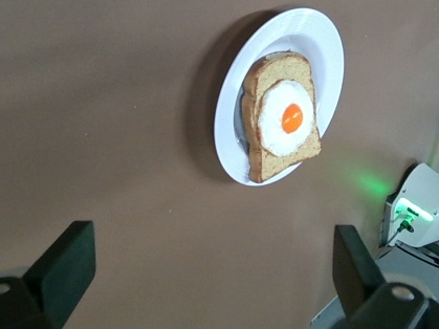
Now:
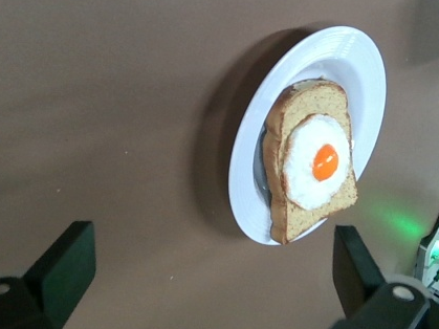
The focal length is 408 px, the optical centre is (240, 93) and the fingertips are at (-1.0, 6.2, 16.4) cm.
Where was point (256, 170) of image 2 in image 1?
[237, 124]
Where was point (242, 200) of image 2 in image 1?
[225, 148]
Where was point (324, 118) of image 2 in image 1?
[291, 83]
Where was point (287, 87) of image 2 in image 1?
[260, 58]
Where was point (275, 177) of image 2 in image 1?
[251, 130]
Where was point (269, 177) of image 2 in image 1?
[247, 130]
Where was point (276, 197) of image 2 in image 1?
[252, 146]
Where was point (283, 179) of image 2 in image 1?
[258, 131]
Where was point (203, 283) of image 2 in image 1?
[195, 215]
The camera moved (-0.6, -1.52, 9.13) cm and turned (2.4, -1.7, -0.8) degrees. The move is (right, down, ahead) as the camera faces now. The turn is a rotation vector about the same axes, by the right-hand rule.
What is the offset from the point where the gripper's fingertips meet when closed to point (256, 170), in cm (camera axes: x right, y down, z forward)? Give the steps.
Same point in image 1: (237, 124)
Lens distortion: small
With the camera's turn undone = (237, 124) rotated by (-2.4, 1.7, 0.8) degrees = (249, 141)
Disparity in y = 141 - 170 = -29 px
Pixels from centre = 141 - 93 = 48 px
Depth = (focal length * move down - pixels from centre * move ahead) / disparity = (408 * (-1.52) - 48 * 9.13) / (-29) = (-620.16 - 438.24) / (-29) = -1058.4 / (-29) = 36.5 cm
Right of the camera = (x - centre x) * depth / focal length = (256 - 240) * 36.5 / 408 = 1.4 cm
Down from the camera = (y - centre y) * depth / focal length = (170 - 93) * 36.5 / 408 = 6.9 cm
From the fingertips = (right, down, depth) - fingertips = (1.4, 6.9, 36.5) - (-1.0, 6.2, 16.4) = (2.4, 0.7, 20.1) cm
Between the fingers? no
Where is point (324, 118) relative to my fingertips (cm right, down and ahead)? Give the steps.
Same point in image 1: (291, 83)
Lens distortion: small
With the camera's turn undone = (291, 83) rotated by (-2.4, 1.7, 0.8) degrees = (303, 101)
Disparity in x = 303 - 324 = -21 px
Pixels from centre = 303 - 240 = 63 px
Depth = (focal length * move right - pixels from centre * move ahead) / disparity = (408 * (-0.6) - 63 * 9.13) / (-21) = (-244.8 - 575.19) / (-21) = -819.99 / (-21) = 39.0 cm
Right of the camera = (x - centre x) * depth / focal length = (324 - 240) * 39.0 / 408 = 8.0 cm
Down from the camera = (y - centre y) * depth / focal length = (118 - 93) * 39.0 / 408 = 2.4 cm
From the fingertips = (right, down, depth) - fingertips = (8.0, 2.4, 39.0) - (-1.0, 6.2, 16.4) = (9.0, -3.8, 22.6) cm
Between the fingers? no
